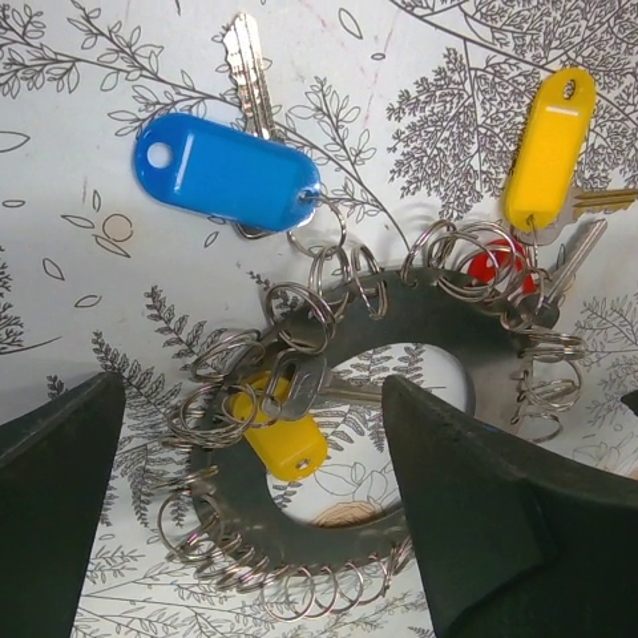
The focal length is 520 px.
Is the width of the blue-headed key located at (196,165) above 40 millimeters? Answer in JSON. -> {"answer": false}
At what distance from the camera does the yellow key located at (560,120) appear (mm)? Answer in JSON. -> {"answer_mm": 156}
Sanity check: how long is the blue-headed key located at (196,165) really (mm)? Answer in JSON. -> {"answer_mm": 49}
